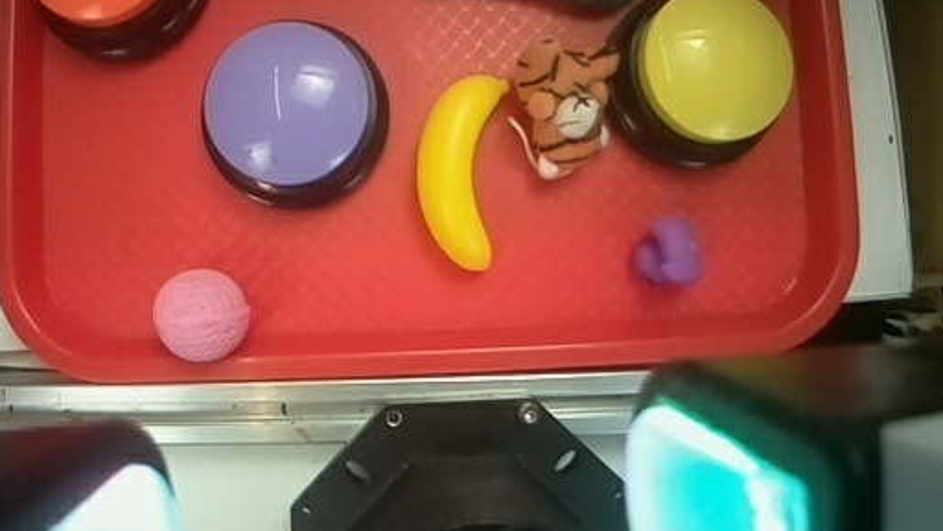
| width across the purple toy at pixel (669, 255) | 3.0 centimeters |
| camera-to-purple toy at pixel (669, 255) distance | 27.0 centimeters |
